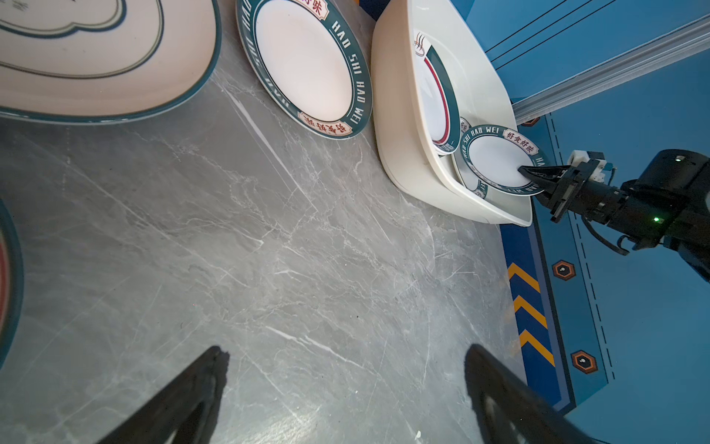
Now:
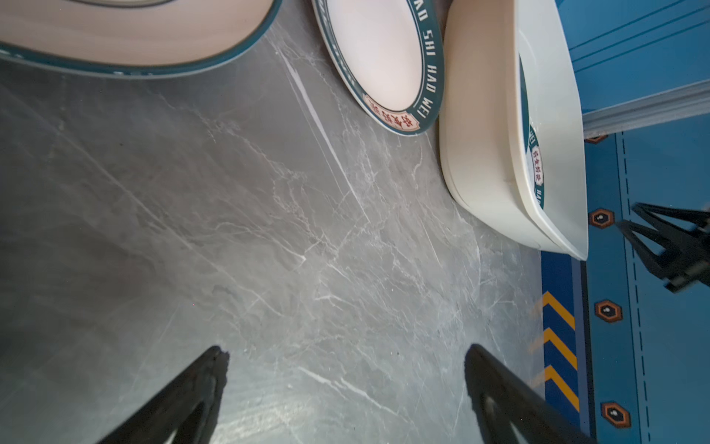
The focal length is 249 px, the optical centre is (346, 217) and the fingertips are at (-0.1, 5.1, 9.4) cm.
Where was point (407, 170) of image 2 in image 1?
[349, 167]
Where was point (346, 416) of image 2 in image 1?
[314, 366]
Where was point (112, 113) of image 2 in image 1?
[102, 148]
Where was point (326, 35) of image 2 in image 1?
[258, 73]
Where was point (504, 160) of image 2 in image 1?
[418, 147]
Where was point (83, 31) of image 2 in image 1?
[75, 97]
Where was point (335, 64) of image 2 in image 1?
[269, 93]
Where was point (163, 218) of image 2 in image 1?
[145, 217]
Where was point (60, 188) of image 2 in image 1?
[71, 202]
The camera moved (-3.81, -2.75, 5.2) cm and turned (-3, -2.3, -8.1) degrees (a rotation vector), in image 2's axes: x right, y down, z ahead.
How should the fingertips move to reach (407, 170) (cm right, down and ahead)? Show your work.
Same point in image 1: (349, 167)
Lens distortion: small
Without the rotation = (349, 167) rotated by (3, 2.3, 8.1) degrees = (367, 155)
Shift in x = 367 - 407 = -40 px
Pixels from centre = 367 - 346 = 21 px
Depth = (focal length * move right - pixels from centre * move ahead) / shift = (249 * (-3.81) - 21 * 5.2) / (-40) = (-948.69 - 109.2) / (-40) = -1057.89 / (-40) = 26.4 cm
Right of the camera ~ 6.5 cm
Down from the camera ~ -4.7 cm
From the fingertips = (right, down, depth) - fingertips = (6.5, -4.7, 26.4) - (-0.1, 5.1, 9.4) = (6.6, -9.8, 17.0) cm
Would the fingertips close on that exact spot? no
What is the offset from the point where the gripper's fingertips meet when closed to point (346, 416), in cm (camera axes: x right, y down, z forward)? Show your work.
Same point in image 1: (314, 366)
Lens distortion: small
Without the rotation = (314, 366) rotated by (3, 2.3, 8.1) degrees = (306, 343)
Shift in y = 343 - 416 = -73 px
Pixels from centre = 343 - 217 = 126 px
Depth = (focal length * move down - pixels from centre * move ahead) / shift = (249 * (-2.75) - 126 * 5.2) / (-73) = (-684.75 - 655.2) / (-73) = -1339.95 / (-73) = 18.4 cm
Right of the camera ~ 0.0 cm
Down from the camera ~ 13.7 cm
From the fingertips = (right, down, depth) - fingertips = (0.0, 13.7, 18.4) - (-0.1, 5.1, 9.4) = (0.1, 8.6, 9.0) cm
Would the fingertips close on that exact spot? no
